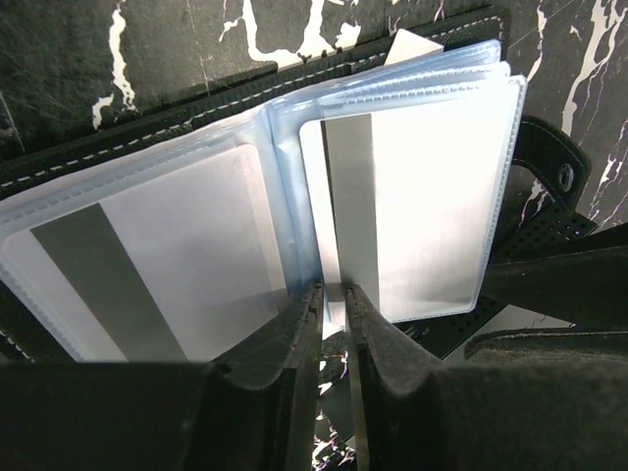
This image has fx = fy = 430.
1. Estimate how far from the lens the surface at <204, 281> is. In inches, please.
4.7
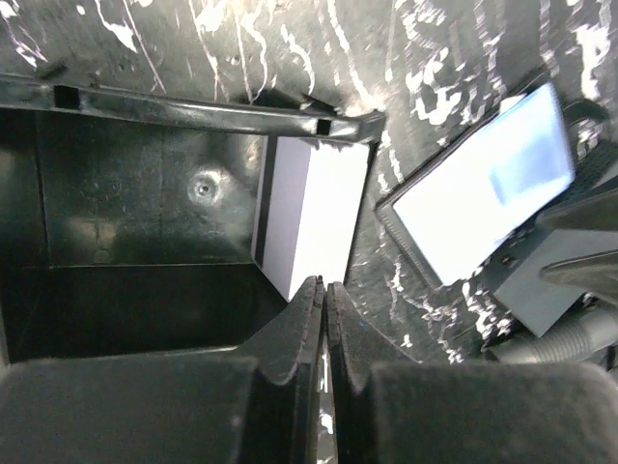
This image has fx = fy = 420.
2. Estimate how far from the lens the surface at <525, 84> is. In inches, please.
11.1
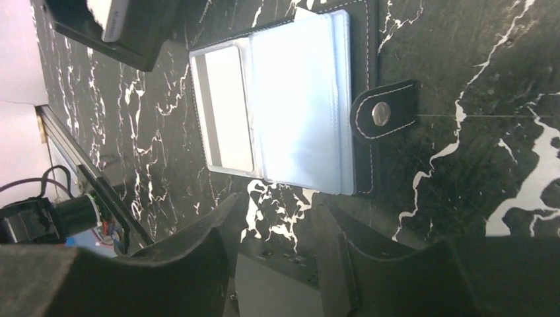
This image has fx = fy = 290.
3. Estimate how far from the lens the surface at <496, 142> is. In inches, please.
4.7
